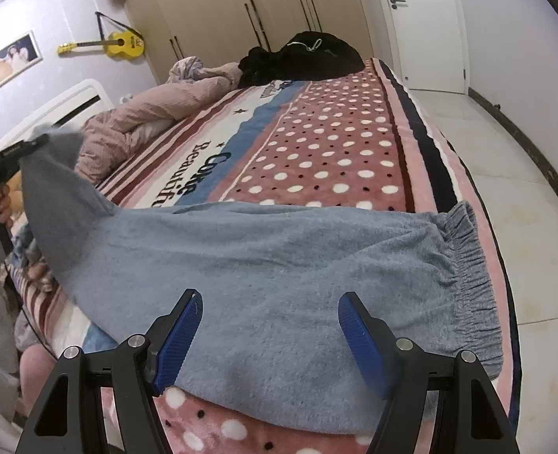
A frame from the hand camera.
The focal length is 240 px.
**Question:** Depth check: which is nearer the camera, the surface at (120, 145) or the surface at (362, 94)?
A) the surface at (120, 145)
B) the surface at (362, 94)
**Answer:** B) the surface at (362, 94)

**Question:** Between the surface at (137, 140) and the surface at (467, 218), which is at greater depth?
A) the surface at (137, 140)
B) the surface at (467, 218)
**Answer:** A) the surface at (137, 140)

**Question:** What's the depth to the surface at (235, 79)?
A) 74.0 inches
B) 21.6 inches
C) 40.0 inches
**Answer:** C) 40.0 inches

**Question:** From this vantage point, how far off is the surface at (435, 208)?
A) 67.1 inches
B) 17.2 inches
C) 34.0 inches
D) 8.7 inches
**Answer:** D) 8.7 inches

